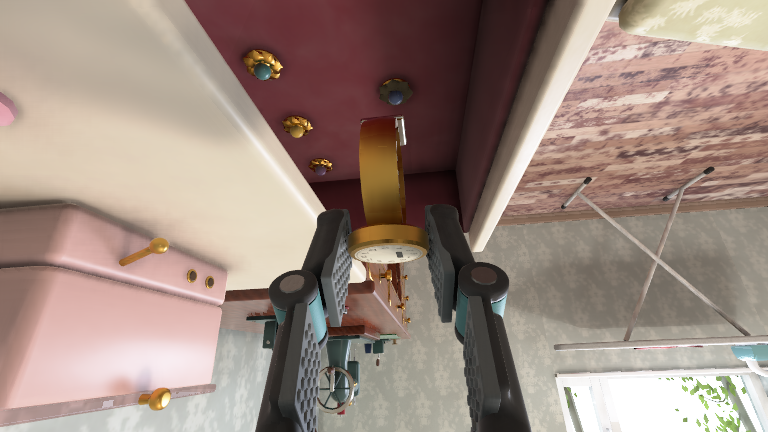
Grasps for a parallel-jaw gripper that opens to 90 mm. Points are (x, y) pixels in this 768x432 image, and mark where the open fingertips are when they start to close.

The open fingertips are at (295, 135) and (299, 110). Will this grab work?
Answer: Yes

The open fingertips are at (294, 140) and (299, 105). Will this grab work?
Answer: Yes

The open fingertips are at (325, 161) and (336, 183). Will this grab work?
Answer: No

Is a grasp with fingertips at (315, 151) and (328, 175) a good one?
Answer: Yes

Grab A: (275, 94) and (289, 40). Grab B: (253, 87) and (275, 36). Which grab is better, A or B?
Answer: B

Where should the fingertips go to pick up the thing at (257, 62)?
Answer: [[228, 52], [295, 73]]

